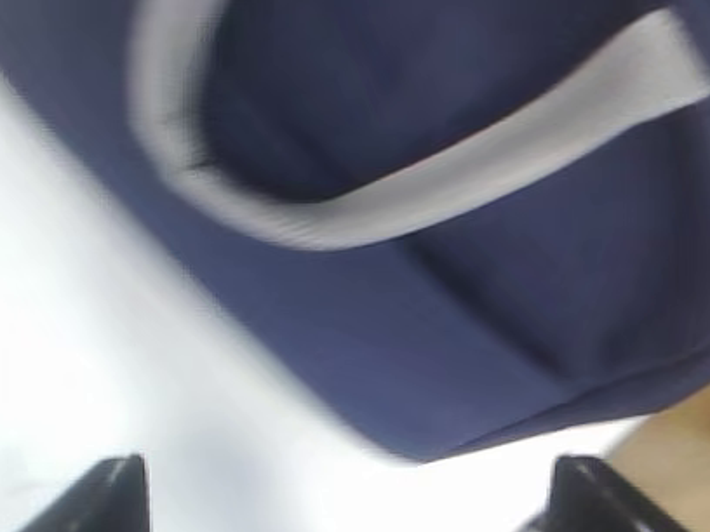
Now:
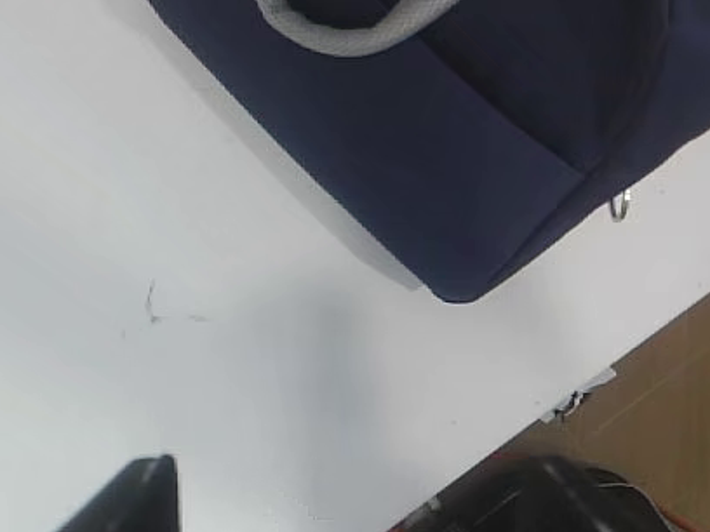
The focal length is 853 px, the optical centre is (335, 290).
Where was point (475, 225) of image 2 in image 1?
[429, 418]
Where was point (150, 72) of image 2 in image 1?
[3, 162]
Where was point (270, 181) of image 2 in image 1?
[163, 304]
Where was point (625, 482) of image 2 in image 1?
hidden
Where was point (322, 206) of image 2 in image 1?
[227, 332]
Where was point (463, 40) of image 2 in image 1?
[443, 241]
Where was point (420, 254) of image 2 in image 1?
[354, 427]
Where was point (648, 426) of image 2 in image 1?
hidden
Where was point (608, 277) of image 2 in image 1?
hidden
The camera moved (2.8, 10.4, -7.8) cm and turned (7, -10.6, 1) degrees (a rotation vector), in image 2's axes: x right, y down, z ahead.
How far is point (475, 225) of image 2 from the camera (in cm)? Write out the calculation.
Same point in image 1: (429, 418)
Lens distortion: small
Without the rotation = (429, 418) rotated by (-7, 10.6, -1) degrees = (602, 532)
Shift in y = 532 - 225 = 307 px
Pixels from centre = 532 - 290 = 242 px
Depth = (focal length * move down - pixels from centre * move ahead) / shift = (853 * 10.4 - 242 * (-7.8)) / 307 = (8871.2 - (-1887.6)) / 307 = 10758.8 / 307 = 35.0 cm
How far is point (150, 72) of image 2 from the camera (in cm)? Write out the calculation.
Same point in image 1: (3, 162)
Lens distortion: small
Without the rotation = (3, 162) rotated by (-7, 10.6, -1) degrees = (176, 275)
Shift in y = 275 - 72 = 203 px
Pixels from centre = 275 - 290 = -15 px
Depth = (focal length * move down - pixels from centre * move ahead) / shift = (853 * 10.4 - (-15) * (-7.8)) / 203 = (8871.2 - 117) / 203 = 8754.2 / 203 = 43.1 cm
